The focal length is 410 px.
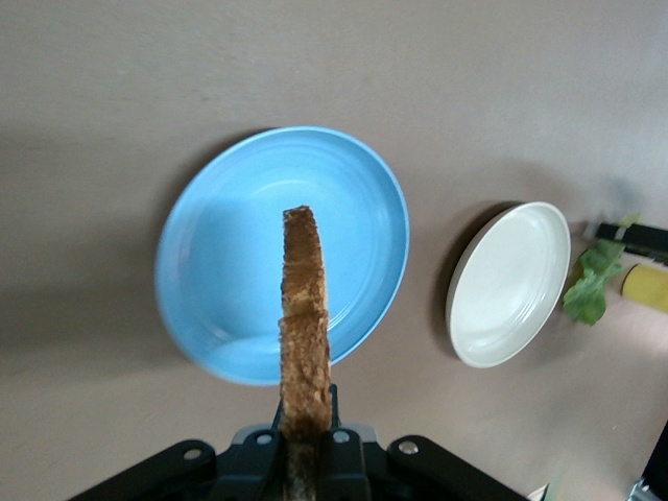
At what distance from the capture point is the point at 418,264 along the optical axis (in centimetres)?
40.4

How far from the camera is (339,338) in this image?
36.0 centimetres

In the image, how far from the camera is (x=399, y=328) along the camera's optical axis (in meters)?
0.42

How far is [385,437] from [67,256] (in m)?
0.38

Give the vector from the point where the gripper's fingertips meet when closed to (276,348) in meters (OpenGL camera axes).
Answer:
(-0.040, -0.014, -0.166)

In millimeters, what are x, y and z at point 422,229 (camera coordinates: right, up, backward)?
(82, 25, -391)

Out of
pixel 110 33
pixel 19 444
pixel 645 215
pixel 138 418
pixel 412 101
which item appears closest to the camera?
pixel 110 33

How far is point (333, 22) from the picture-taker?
0.28m

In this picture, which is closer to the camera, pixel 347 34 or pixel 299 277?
pixel 299 277

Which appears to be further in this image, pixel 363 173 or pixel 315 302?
pixel 363 173

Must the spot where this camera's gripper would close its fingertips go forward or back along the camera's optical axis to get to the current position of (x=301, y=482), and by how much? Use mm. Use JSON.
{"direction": "back", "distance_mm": 54}

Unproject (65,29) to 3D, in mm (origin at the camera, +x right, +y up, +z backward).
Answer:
(-143, 118, -211)

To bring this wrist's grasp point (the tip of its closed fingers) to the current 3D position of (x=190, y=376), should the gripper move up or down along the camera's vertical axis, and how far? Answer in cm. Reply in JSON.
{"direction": "down", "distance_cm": 3.2}

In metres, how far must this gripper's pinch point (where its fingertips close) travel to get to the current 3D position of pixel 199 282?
0.15

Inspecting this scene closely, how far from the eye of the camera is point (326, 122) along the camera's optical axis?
304mm

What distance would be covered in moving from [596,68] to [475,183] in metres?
0.21

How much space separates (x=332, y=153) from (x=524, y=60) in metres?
0.23

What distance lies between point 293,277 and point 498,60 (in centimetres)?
34.0

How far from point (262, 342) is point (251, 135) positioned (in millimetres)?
159

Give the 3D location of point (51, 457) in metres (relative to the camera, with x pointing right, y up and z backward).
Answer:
(-0.195, -0.139, -0.274)

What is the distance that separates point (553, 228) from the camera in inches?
18.79

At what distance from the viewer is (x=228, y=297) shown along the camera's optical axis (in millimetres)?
299

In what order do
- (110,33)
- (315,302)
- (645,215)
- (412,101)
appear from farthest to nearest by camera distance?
1. (645,215)
2. (412,101)
3. (110,33)
4. (315,302)

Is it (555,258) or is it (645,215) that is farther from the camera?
(645,215)

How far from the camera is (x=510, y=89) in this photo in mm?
394

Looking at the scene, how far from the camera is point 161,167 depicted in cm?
25.5

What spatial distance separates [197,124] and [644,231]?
1.737 ft
